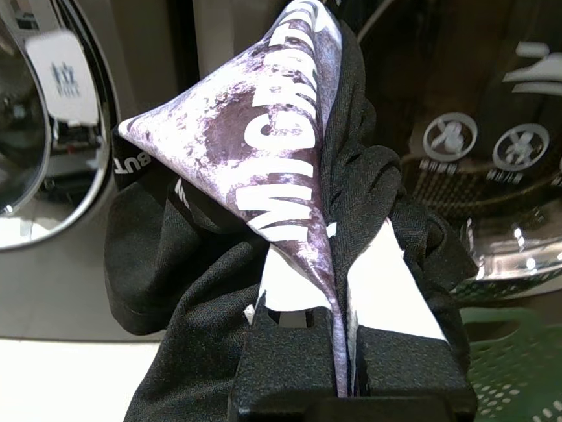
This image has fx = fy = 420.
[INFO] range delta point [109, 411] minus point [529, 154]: 33 centimetres
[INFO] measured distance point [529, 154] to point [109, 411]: 78 centimetres
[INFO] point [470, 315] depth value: 51 centimetres
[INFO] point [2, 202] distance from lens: 56 centimetres
